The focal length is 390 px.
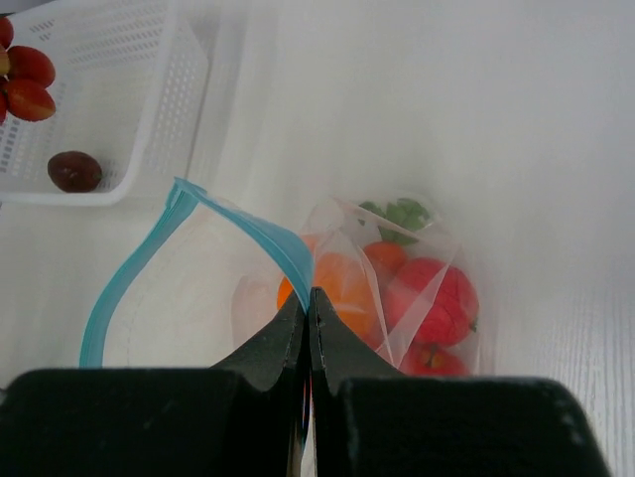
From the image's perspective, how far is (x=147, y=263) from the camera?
480 millimetres

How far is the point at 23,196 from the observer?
442 mm

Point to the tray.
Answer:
(184, 88)

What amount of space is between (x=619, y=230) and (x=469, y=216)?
0.107 m

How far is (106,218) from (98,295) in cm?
10.5

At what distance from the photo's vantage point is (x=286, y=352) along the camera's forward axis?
0.085 m

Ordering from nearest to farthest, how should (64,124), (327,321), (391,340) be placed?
(327,321)
(391,340)
(64,124)

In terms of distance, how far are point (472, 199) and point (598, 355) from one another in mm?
150

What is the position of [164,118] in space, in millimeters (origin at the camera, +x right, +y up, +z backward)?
(-164, 132, -414)

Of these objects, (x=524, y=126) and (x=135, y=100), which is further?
(x=135, y=100)

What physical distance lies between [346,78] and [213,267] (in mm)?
254

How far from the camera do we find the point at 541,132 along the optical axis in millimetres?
326

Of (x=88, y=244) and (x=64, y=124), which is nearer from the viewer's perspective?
(x=88, y=244)

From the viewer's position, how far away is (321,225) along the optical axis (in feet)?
1.263

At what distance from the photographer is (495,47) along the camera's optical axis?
0.357 meters

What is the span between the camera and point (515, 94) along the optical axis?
0.341 metres

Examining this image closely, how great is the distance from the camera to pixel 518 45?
34.9 cm

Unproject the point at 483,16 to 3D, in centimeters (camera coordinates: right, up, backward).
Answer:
(16.0, 21.6, -36.9)

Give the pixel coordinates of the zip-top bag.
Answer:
[247,232]
